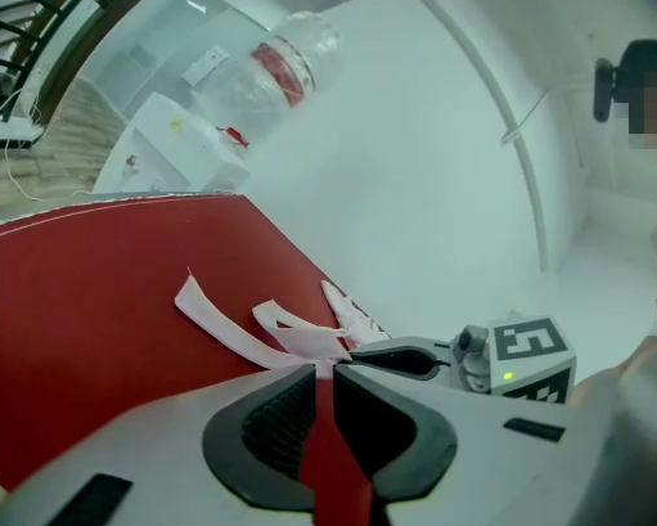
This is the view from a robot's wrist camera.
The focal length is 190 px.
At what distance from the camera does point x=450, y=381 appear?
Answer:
125 mm
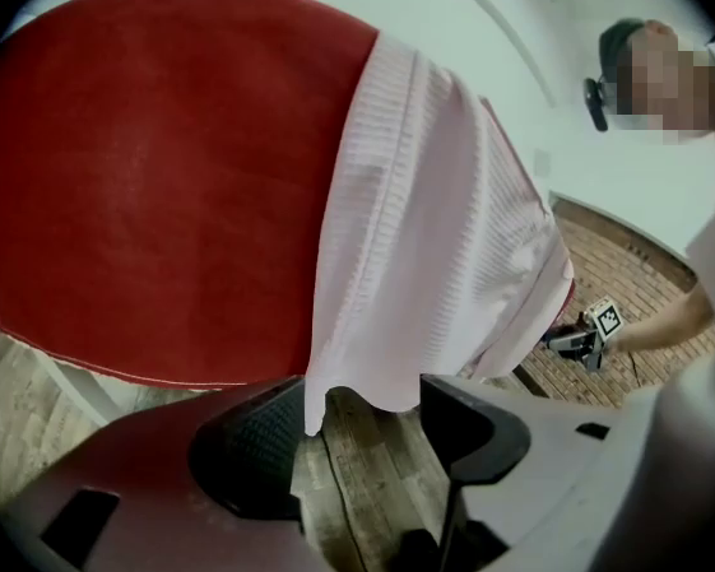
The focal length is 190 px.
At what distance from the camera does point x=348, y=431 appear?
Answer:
575 mm
